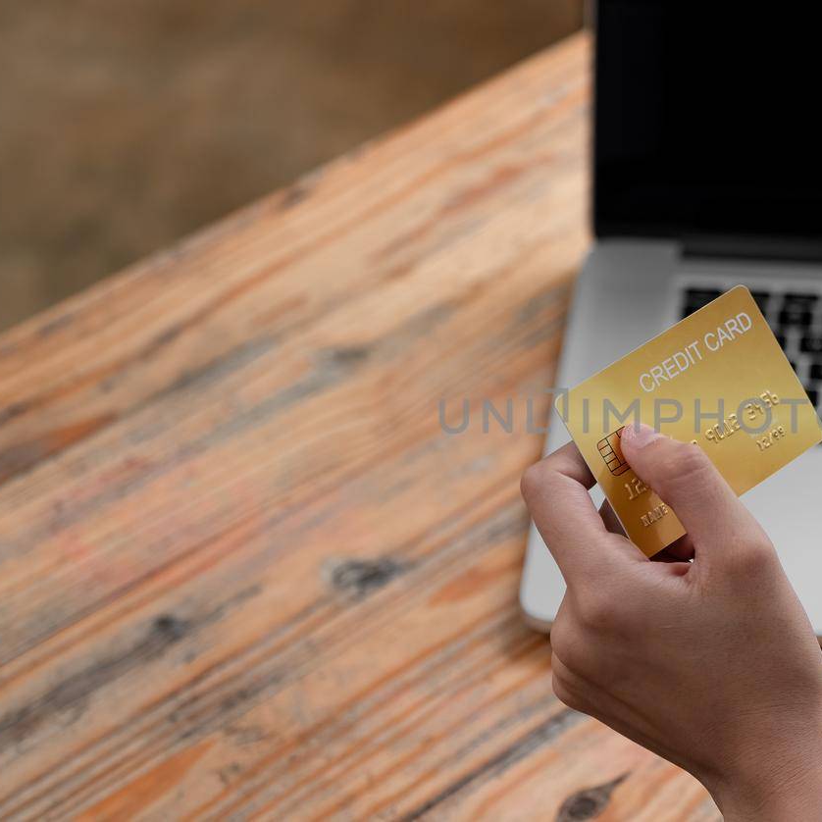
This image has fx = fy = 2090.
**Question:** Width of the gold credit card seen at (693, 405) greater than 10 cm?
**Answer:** no

